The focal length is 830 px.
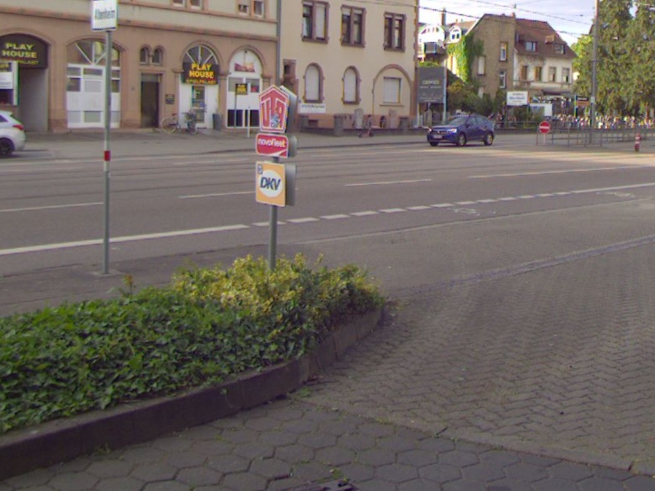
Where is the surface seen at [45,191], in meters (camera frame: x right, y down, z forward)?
(-5.05, -0.97, 15.28)

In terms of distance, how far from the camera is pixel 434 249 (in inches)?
404

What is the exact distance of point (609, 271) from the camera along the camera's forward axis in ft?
28.8

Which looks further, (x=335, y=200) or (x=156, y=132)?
(x=156, y=132)

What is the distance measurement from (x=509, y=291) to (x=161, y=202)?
7801 millimetres

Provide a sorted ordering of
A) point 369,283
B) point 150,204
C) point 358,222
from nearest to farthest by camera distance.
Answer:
point 369,283
point 358,222
point 150,204

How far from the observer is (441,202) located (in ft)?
50.1

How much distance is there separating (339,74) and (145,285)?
41.3 m

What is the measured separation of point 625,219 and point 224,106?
1255 inches

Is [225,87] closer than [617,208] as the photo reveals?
No

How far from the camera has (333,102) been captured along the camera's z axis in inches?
1884

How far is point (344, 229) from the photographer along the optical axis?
480 inches

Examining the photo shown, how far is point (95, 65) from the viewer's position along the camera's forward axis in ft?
122

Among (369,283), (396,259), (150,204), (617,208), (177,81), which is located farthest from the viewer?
(177,81)

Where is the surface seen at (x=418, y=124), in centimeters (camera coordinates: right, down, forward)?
(550, -696, 4904)

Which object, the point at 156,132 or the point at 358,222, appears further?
the point at 156,132

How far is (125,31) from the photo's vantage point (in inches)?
1479

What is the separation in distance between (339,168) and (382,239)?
10.4 metres

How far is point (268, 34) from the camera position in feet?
143

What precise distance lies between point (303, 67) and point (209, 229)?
35477mm

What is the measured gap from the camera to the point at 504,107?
63.3 m

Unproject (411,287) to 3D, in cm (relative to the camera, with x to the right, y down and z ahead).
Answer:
(84, 39, 824)

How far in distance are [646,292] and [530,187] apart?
10710 mm
